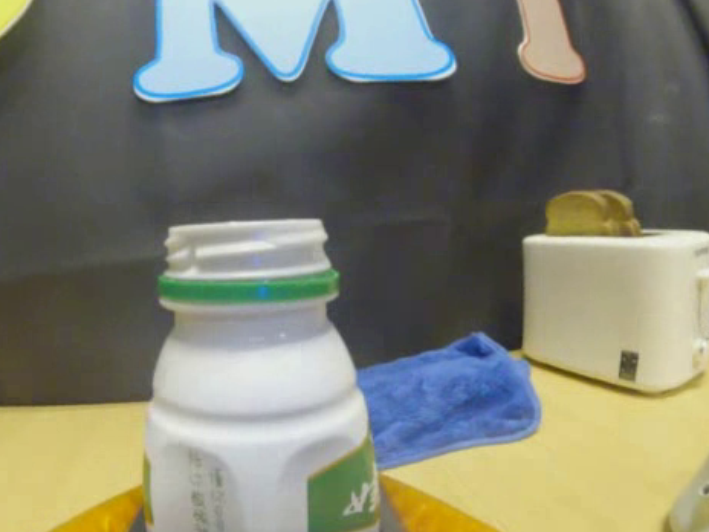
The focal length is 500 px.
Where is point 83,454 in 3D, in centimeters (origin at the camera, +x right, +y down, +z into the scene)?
(-25.4, 21.1, 39.5)

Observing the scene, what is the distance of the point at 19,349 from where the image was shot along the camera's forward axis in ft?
1.55

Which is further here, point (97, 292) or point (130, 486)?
point (97, 292)

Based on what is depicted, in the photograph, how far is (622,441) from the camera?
0.36 meters

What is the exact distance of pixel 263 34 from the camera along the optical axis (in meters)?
0.51

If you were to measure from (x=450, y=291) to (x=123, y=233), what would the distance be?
0.40 m

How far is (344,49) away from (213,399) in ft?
1.81

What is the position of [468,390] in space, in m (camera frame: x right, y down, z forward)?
(0.110, 0.130, 0.442)

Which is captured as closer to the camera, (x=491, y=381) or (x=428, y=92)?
(x=491, y=381)

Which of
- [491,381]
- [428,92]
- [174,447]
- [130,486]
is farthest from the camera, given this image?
[428,92]

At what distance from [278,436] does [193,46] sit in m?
0.53

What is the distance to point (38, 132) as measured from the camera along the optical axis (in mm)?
444

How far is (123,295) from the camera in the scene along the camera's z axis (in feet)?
1.65

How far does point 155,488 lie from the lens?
91 mm

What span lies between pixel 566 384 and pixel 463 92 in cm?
42.3

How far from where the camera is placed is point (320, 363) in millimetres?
96

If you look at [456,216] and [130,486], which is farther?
[456,216]

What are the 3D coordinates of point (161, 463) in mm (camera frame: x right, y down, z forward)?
(-38, 47, 89)

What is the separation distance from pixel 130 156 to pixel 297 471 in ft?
1.61

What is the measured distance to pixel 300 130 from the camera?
53.6 cm

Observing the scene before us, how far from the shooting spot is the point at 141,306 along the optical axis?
51.0cm

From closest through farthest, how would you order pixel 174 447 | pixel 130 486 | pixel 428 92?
pixel 174 447 → pixel 130 486 → pixel 428 92
